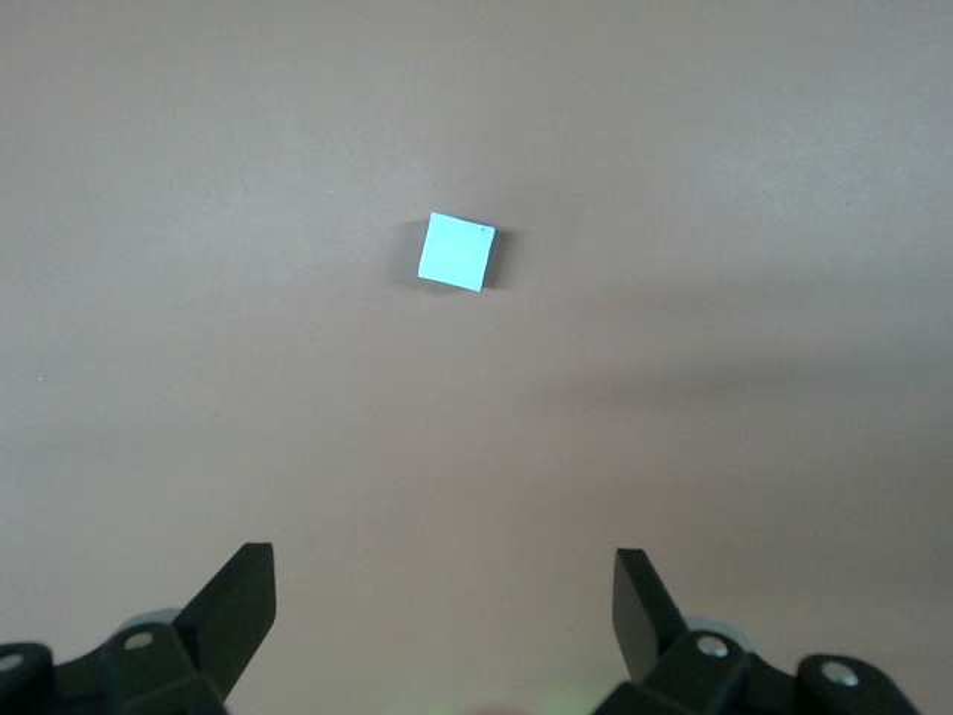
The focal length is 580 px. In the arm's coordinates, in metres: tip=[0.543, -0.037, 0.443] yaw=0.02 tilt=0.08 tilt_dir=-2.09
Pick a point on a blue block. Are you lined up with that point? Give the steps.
Blue block: pixel (454, 259)
Spot straight below the gripper: (489, 356)
Offset right in the picture ≈ -0.028 m
Offset up in the picture ≈ 0.098 m
Picture right, in the arm's axes = (cos(yaw), sin(yaw)) = (cos(0.02), sin(0.02)) = (1.000, 0.020)
Picture up, in the arm's axes = (-sin(yaw), cos(yaw)) = (-0.020, 1.000)
Move = offset right × picture right + offset up × picture up = -0.028 × (1.000, 0.020) + 0.098 × (-0.020, 1.000) = (-0.030, 0.097) m
Goal = tip + move = (0.543, -0.037) + (-0.030, 0.097) = (0.513, 0.060) m
Length of the move = √((-0.030)² + 0.097²) = 0.102 m
Lined up (within 0.02 m)? 0.102 ≥ 0.02, so no
